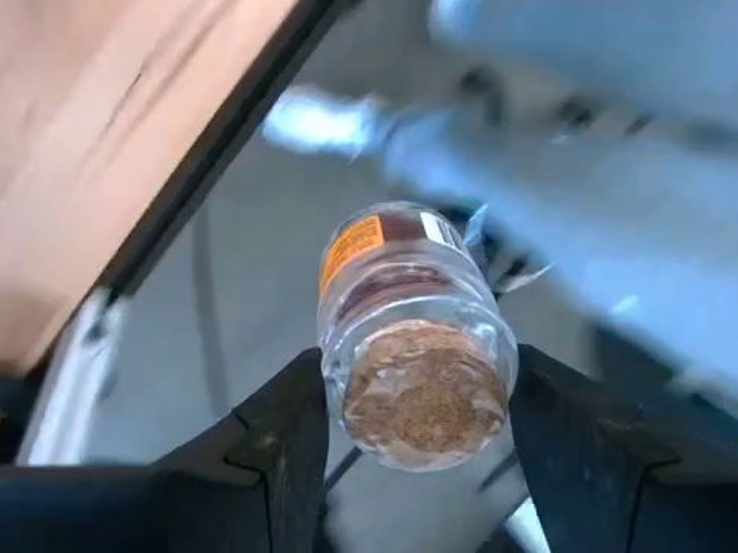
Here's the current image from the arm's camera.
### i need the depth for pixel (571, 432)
about 74 millimeters

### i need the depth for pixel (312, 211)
about 296 millimeters

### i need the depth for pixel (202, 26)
about 217 millimeters

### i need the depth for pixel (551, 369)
about 90 millimeters

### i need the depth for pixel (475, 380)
about 91 millimeters

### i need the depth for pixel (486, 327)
about 95 millimeters

